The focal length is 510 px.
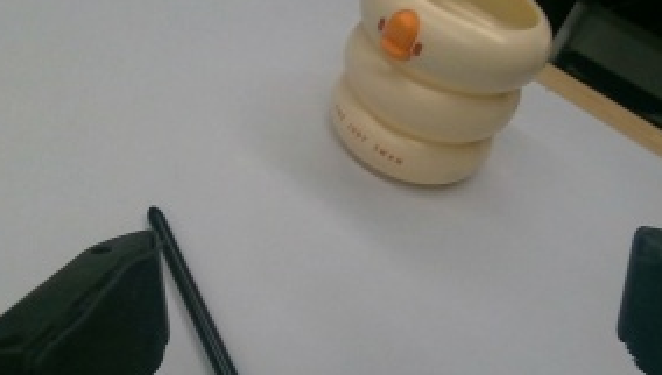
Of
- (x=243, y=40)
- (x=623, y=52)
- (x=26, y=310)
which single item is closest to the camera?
(x=26, y=310)

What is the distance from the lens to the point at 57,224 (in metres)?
0.221

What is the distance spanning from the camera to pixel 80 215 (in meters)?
0.227

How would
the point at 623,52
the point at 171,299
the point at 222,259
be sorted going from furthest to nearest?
the point at 623,52 > the point at 222,259 > the point at 171,299

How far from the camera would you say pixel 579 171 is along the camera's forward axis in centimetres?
35.5

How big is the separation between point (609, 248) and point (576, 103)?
206mm

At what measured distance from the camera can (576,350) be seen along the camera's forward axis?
24.0 cm

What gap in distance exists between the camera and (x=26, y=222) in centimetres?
21.8

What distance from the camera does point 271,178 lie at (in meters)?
0.273

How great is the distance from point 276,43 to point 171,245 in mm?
202

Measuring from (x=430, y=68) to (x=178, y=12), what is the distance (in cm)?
21.2

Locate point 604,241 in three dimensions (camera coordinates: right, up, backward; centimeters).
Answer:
(17.0, -3.3, -30.7)

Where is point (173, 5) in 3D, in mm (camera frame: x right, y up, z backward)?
(-112, 130, -374)

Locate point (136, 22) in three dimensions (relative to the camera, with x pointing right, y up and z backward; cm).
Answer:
(-12.9, 11.0, -34.7)

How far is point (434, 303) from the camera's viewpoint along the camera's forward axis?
0.785 feet

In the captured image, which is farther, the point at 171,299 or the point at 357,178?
the point at 357,178

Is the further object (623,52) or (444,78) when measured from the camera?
(623,52)

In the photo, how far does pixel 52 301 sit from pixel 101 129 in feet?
0.730

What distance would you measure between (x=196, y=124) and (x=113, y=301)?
227mm

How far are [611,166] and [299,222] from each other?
256 mm

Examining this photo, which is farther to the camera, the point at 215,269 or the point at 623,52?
the point at 623,52

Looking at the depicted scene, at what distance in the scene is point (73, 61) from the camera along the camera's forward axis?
0.301 m

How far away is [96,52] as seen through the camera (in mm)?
314
